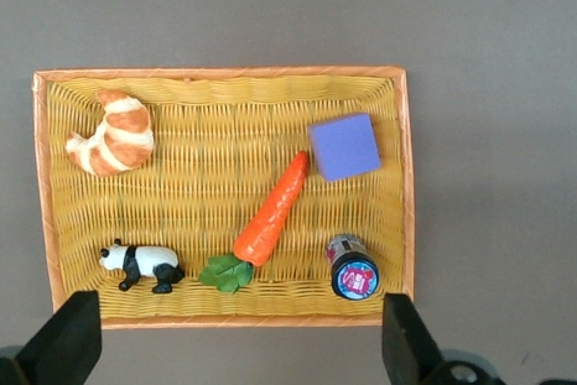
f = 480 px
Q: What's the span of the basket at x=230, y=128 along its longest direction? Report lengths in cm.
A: Around 39.4 cm, longest side.
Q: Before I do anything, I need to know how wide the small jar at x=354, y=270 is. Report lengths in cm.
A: Close to 4.5 cm.
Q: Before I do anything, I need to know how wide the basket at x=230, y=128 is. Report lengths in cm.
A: Close to 27.6 cm.
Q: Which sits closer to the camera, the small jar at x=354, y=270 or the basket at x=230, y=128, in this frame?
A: Should be the small jar.
